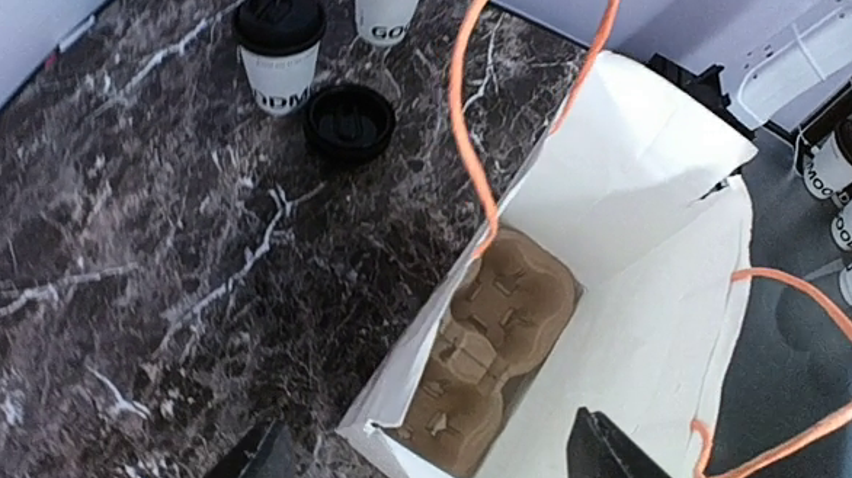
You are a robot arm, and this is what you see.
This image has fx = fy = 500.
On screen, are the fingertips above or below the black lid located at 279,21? below
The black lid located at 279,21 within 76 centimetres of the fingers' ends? yep
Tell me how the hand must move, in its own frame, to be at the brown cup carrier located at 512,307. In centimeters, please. right by 7.2 centimetres, down by 17.4 centimetres, forward by 26.2 centimetres
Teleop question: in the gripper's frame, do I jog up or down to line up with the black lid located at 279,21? up
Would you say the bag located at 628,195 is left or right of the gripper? right
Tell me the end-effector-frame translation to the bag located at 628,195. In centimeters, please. right by 12.8 centimetres, down by 4.4 centimetres, forward by 20.8 centimetres
